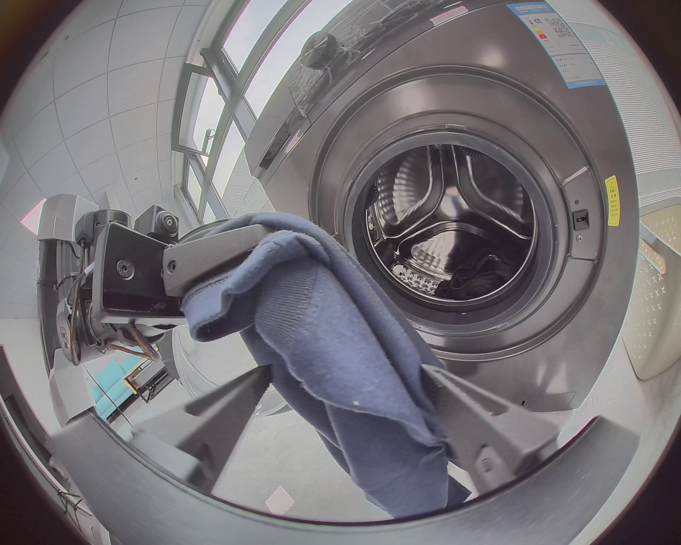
- Can you tell how far point 347,140 is from the camera?
- about 22.6 cm
- Which would the camera see as farther away: point 374,301 or point 385,405?
- point 374,301
- distance camera point 219,331
- about 7.5 cm
- What's the distance between point 347,140 and point 385,405?
- about 28.9 cm
- How distant is point 374,301 from point 179,269?
- about 10.3 cm
- How distant is point 306,349 from point 238,294?
- about 3.5 cm
